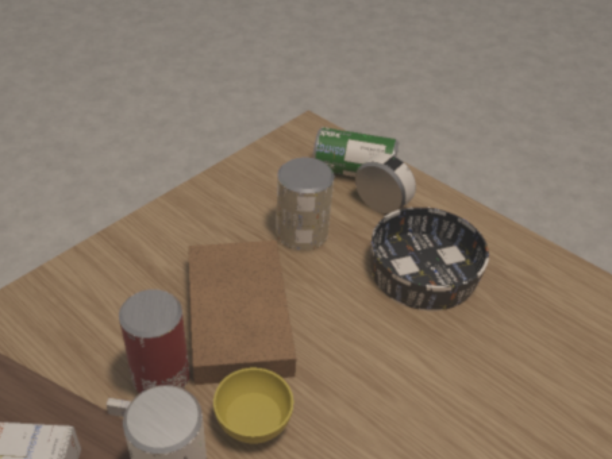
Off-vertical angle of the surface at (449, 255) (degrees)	90
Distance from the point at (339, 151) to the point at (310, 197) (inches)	6.9
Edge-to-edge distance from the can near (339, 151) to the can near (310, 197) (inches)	3.6
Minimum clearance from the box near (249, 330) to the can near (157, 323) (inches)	0.2
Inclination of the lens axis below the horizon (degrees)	43
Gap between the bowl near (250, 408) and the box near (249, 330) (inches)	0.4
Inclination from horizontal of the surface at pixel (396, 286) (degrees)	86
